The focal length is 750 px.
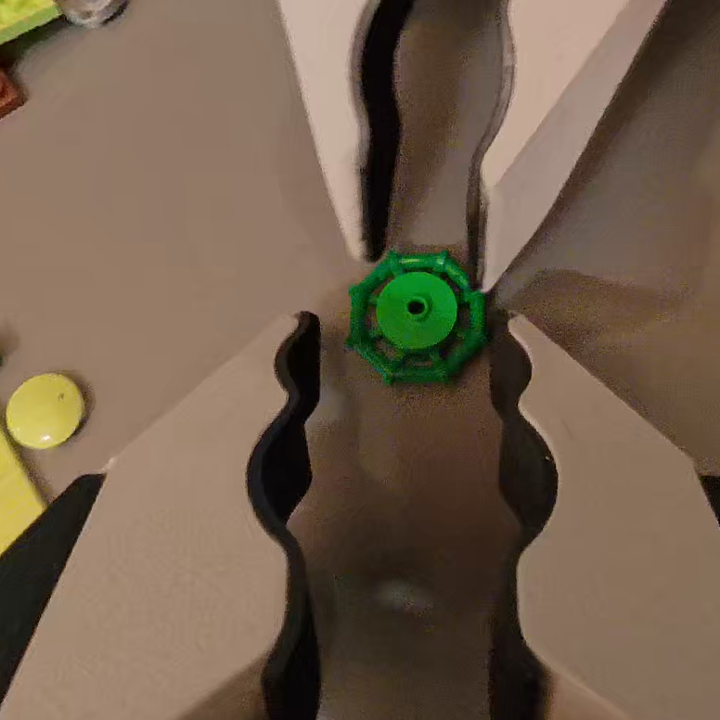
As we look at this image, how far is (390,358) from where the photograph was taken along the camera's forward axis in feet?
0.496

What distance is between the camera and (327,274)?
16.3 cm

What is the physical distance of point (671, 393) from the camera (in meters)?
0.145

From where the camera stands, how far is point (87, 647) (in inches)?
2.88

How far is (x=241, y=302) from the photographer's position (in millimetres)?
164

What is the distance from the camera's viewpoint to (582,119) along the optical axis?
121 mm

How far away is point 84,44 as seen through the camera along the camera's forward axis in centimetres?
18.8
